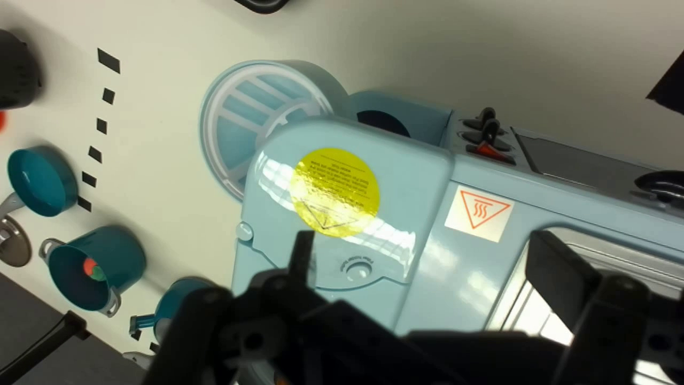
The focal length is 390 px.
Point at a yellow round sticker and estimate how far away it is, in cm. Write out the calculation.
Location: (333, 183)
Edge pixels: (301, 159), (368, 225)
Size in the image = sqrt((368 - 301)^2 + (225 - 159)^2) = 94 px
Physical size ≈ 6.5 cm
Depth = focal length * physical size / size in the image = 390 * 6.5 / 94 = 27.0 cm
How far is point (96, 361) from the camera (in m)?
0.805
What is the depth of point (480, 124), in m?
0.337
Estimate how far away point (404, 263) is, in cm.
27.5
